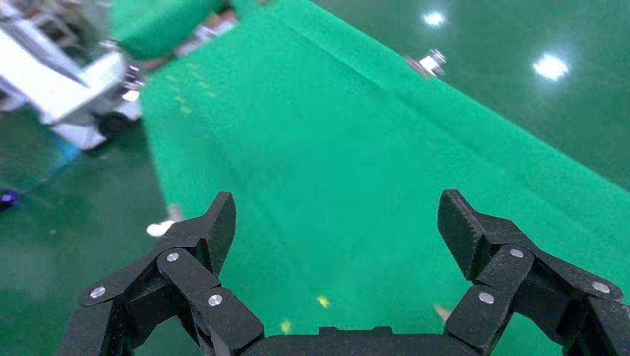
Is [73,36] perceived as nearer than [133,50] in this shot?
No

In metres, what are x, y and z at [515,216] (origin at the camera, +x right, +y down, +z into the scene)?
(0.252, 0.044, 0.410)

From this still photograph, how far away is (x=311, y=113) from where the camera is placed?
64.1cm

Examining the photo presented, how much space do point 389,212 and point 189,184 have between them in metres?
0.411

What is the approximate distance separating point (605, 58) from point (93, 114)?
206.6 cm

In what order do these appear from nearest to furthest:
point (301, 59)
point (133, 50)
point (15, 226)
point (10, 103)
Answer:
point (301, 59) → point (133, 50) → point (15, 226) → point (10, 103)

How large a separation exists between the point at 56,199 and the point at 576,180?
7.158ft

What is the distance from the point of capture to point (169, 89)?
2.929 feet

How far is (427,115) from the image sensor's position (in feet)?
1.766

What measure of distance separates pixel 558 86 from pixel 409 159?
24.2 cm

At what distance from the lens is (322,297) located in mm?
447

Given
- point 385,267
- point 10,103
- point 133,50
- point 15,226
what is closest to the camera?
point 385,267

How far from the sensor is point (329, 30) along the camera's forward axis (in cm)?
76.4

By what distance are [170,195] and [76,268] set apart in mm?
1141

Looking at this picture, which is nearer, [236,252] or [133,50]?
[236,252]

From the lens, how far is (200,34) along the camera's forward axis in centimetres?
134.0

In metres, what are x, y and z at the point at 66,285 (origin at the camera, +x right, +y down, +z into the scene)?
(-1.081, 0.451, 1.383)

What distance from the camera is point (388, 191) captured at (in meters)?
0.493

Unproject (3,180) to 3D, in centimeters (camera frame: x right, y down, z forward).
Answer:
(-196.4, -0.7, 201.0)

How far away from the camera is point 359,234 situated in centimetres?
47.4

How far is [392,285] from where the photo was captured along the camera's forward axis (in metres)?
0.421

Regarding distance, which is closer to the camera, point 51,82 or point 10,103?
point 51,82

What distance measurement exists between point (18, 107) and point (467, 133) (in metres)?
3.320
